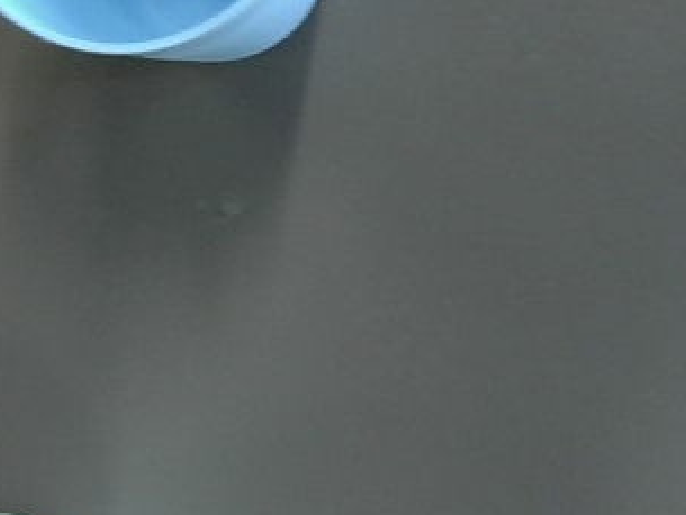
**Question:** Let me know the depth of the point at (x=484, y=140). (Unit: centimeters)
**Answer:** It's about 26.3 cm away.

**Question:** I need to know: is the point at (x=563, y=241) over 13 cm from the camera?
**Answer:** Yes.

**Question:** Where along the depth axis is the point at (x=154, y=136), counting from the camera (centimeters)?
**Answer:** It's 27.3 cm away.

**Question:** Let me know the depth of the point at (x=561, y=172). (Unit: centimeters)
**Answer:** Somewhere near 26.1 cm.

**Question:** Let me know the depth of the point at (x=428, y=286). (Unit: centimeters)
**Answer:** Somewhere near 26.6 cm.

**Question:** distance camera the point at (x=37, y=428)
(Unit: centimeters)
**Answer:** I'd say 28.0 cm.

